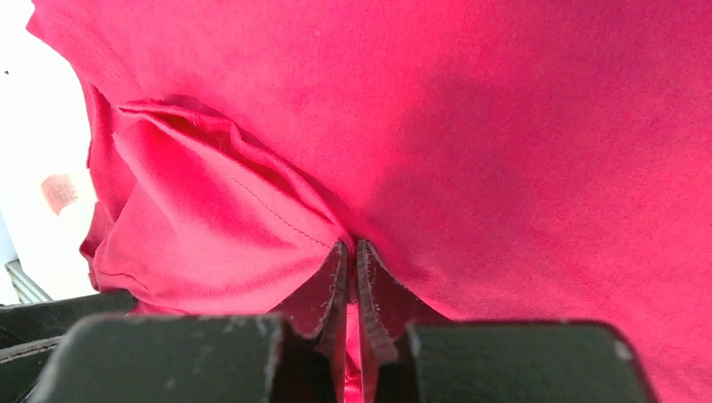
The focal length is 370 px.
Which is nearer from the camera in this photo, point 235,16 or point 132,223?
point 235,16

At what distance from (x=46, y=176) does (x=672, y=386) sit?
317mm

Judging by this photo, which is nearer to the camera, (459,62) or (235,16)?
(459,62)

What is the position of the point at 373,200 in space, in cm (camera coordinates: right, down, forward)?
(0.7, -0.1, 14.3)

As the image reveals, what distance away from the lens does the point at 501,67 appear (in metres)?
0.105

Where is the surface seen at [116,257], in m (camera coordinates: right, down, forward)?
(-0.165, 0.038, 0.252)

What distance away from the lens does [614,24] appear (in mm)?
87

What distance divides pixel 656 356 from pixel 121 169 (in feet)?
0.902

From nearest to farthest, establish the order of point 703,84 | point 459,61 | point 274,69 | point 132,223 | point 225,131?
point 703,84 → point 459,61 → point 274,69 → point 225,131 → point 132,223

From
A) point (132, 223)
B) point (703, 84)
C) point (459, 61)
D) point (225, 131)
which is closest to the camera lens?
point (703, 84)

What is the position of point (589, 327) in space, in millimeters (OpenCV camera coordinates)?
(21, 11, 33)

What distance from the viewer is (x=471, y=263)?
13.1cm

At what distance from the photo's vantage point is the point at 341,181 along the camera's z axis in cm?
14.7

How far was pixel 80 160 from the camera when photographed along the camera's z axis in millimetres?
268

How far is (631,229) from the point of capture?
0.333 ft

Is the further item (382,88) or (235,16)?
(235,16)

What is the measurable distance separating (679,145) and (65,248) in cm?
45.3

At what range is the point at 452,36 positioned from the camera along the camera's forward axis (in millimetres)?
108

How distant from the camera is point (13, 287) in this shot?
518 mm

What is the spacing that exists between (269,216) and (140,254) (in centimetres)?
13.1

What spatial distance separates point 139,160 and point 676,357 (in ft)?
0.744

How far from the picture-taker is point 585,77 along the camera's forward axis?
0.311ft

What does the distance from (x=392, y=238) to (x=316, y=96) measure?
0.062 m
